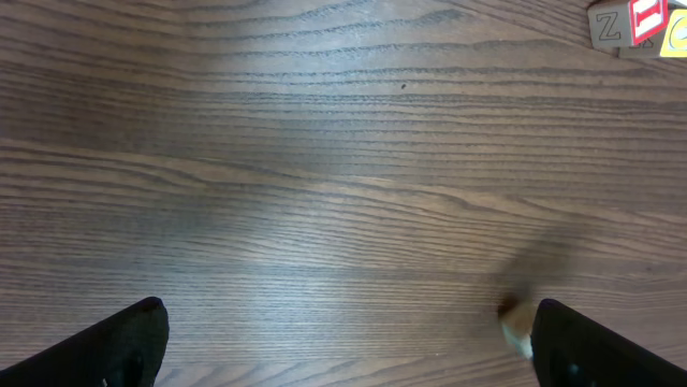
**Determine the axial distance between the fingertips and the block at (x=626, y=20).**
185 mm

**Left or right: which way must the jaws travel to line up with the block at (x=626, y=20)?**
Right

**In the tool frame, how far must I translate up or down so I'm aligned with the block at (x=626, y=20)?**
Up: 75 mm

